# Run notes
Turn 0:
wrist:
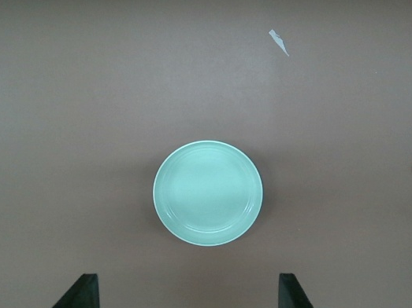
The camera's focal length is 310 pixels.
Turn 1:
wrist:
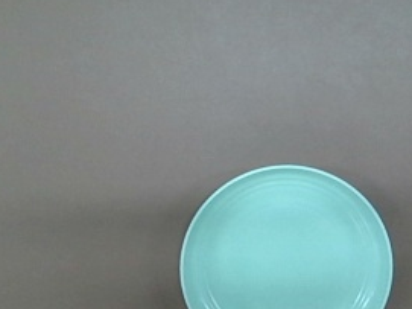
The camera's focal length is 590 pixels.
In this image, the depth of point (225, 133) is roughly 56.1 cm.
